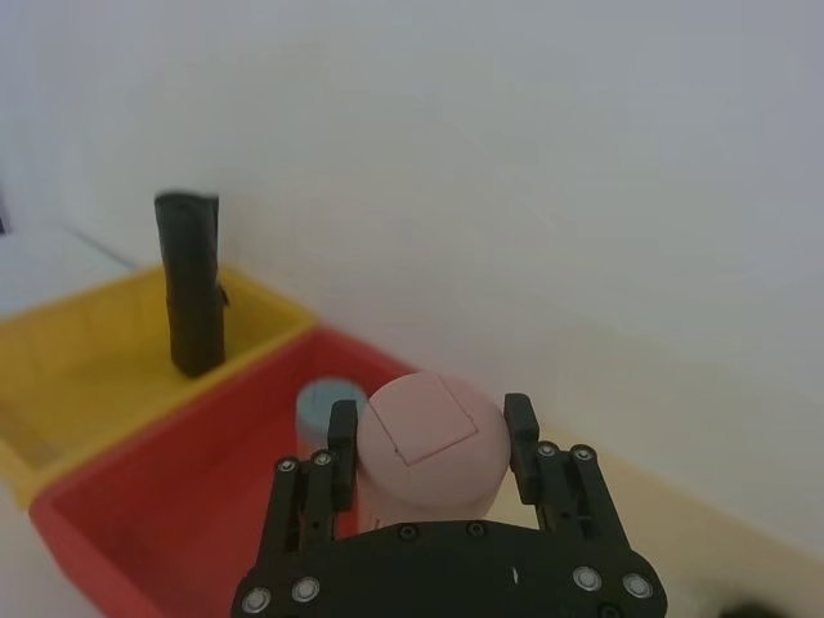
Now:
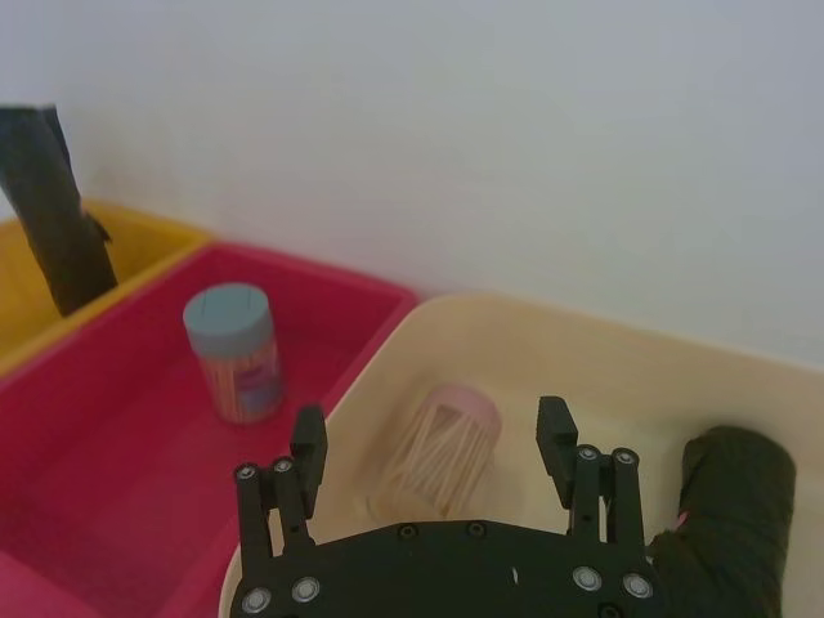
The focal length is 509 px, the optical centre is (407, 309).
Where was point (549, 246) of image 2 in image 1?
[619, 405]
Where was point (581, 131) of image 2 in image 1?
[667, 325]
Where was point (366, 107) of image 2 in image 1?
[483, 258]
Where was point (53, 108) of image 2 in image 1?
[217, 198]
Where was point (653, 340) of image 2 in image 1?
[702, 511]
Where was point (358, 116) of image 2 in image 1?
[474, 263]
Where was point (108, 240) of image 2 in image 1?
[226, 303]
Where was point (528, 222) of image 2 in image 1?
[605, 381]
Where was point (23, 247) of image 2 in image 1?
[153, 296]
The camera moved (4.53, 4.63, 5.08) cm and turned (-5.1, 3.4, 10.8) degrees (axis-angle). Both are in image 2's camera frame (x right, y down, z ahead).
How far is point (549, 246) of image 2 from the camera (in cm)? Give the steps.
In image 1: (619, 405)
Lens distortion: small
Corrected for the turn = (619, 405) rotated by (5.1, -3.4, -10.8) degrees = (592, 320)
Shift in y = 320 - 246 = 74 px
Pixels from centre = 320 - 309 = 11 px
Depth = (focal length × move down - pixels from centre × move ahead) / shift = (509 × 4.63 - 11 × 5.08) / 74 = (2356.67 - 55.88) / 74 = 2300.79 / 74 = 31.1 cm
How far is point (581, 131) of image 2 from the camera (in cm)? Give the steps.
In image 1: (667, 325)
Lens distortion: small
Corrected for the turn = (667, 325) rotated by (5.1, -3.4, -10.8) degrees = (626, 235)
Shift in y = 235 - 131 = 104 px
Pixels from centre = 235 - 309 = -74 px
Depth = (focal length × move down - pixels from centre × move ahead) / shift = (509 × 4.63 - (-74) × 5.08) / 104 = (2356.67 - (-375.92)) / 104 = 2732.59 / 104 = 26.3 cm
